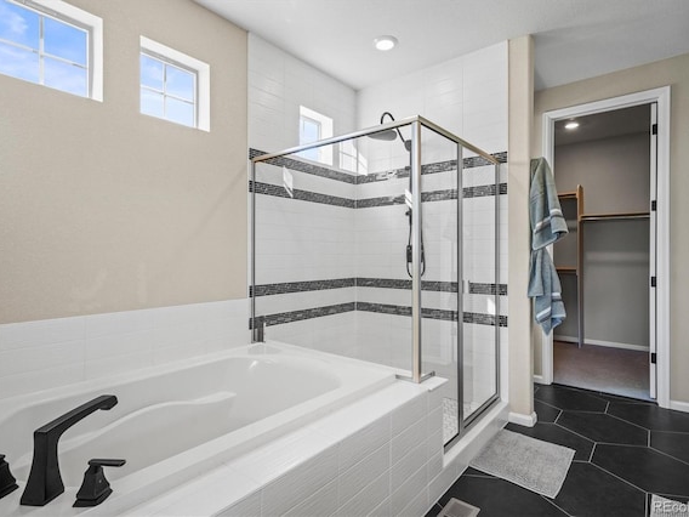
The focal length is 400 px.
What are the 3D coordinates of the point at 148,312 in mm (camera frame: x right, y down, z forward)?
(-1036, 285, 2106)

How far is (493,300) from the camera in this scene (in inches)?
112

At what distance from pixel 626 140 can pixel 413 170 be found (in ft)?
13.0

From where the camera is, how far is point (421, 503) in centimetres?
176

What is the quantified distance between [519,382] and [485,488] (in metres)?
0.98

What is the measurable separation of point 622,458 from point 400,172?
6.69ft

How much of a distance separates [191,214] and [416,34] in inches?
75.2

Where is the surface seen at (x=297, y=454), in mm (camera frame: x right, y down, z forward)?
(-147, 615, 1253)

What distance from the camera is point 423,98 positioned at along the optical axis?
127 inches

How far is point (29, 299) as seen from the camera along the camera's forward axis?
5.67ft

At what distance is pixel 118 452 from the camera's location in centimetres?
171

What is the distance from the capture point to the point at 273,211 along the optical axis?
271 centimetres

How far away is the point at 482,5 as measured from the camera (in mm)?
2395

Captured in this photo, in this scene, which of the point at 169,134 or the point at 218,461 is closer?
the point at 218,461

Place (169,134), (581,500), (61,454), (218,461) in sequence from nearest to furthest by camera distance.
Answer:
(218,461), (61,454), (581,500), (169,134)

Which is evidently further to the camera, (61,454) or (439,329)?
(439,329)

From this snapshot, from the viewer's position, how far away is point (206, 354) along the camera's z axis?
2.35m

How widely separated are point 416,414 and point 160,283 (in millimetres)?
1484

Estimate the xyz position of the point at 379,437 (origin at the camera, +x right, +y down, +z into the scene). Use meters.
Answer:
(0.13, 0.68, 1.52)

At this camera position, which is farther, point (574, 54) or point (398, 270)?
point (574, 54)

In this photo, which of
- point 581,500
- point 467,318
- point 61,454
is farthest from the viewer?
point 467,318

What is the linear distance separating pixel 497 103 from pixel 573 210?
8.95 feet

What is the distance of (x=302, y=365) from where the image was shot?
218 centimetres
